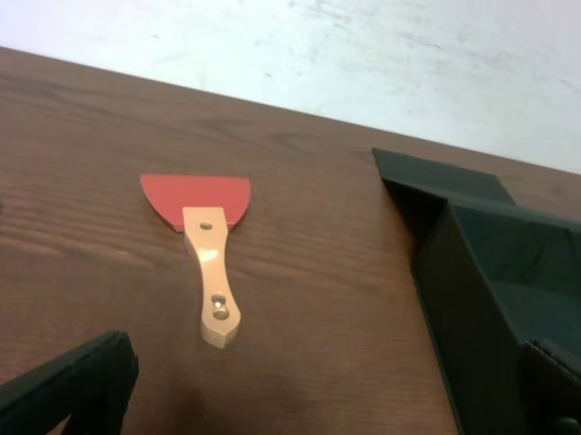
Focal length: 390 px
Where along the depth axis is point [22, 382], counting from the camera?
71 millimetres
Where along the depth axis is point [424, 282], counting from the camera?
331 millimetres
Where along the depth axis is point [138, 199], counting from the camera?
362 millimetres
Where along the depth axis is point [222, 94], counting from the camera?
568 millimetres
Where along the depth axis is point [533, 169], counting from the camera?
610 millimetres
